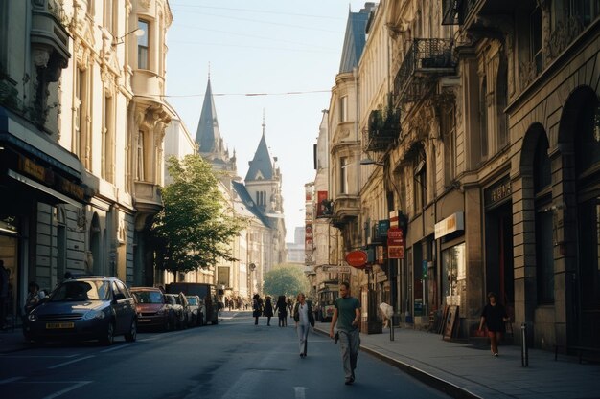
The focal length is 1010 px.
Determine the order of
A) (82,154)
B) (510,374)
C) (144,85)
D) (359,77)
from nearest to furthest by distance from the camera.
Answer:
(510,374) → (82,154) → (144,85) → (359,77)

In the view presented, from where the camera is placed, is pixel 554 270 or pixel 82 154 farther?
pixel 82 154

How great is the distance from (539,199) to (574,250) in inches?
122

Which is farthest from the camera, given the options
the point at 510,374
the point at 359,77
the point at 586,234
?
the point at 359,77

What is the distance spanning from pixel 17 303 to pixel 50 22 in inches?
371

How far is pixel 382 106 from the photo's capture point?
47656 millimetres

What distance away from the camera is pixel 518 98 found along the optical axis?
879 inches

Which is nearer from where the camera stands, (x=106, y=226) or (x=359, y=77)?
(x=106, y=226)

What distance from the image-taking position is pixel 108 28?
47594 millimetres

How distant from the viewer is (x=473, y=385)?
13859 millimetres

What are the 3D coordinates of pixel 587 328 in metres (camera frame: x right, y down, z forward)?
(5.30, 2.39, 18.69)

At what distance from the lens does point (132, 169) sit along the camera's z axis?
168 feet

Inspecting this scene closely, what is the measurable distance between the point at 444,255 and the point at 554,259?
1389 centimetres

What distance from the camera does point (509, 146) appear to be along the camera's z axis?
2462cm

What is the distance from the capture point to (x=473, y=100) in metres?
29.0

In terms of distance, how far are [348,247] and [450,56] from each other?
3966cm

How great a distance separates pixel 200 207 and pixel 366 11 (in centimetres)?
2720

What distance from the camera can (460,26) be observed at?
2781 centimetres

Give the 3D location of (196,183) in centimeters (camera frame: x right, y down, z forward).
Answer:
(-599, -95, 5888)

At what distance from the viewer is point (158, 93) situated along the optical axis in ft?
174

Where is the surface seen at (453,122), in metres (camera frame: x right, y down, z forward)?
(4.82, -2.40, 31.70)

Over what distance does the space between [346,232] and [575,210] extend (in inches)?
2058

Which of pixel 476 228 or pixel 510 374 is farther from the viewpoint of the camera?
pixel 476 228
